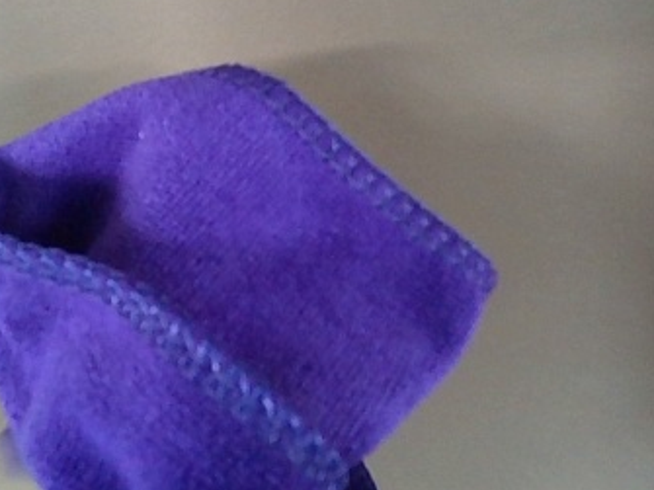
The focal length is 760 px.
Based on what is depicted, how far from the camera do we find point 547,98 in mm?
198

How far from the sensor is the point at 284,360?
11.9cm

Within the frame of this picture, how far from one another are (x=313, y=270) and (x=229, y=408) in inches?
1.12

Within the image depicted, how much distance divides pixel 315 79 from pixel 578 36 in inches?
2.60

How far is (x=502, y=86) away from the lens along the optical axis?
0.196 meters

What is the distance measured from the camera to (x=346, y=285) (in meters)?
0.125

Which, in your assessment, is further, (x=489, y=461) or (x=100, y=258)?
(x=489, y=461)

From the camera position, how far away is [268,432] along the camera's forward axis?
0.106 metres

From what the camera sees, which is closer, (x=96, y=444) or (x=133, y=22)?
(x=96, y=444)

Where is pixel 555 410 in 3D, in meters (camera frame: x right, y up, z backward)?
(0.071, -0.051, -0.244)

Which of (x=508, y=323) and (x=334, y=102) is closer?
(x=334, y=102)

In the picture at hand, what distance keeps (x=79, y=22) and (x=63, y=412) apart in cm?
11.0

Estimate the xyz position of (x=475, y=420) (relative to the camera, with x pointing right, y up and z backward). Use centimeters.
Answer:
(4.6, -5.5, -24.4)

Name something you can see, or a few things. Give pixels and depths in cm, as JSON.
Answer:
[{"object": "purple cloth", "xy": [217, 307], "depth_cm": 11.9}]

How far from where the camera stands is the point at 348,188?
0.426ft

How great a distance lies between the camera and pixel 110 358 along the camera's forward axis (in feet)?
0.352

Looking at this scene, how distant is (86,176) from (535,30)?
12.0 centimetres

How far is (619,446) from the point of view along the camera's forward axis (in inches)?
9.92
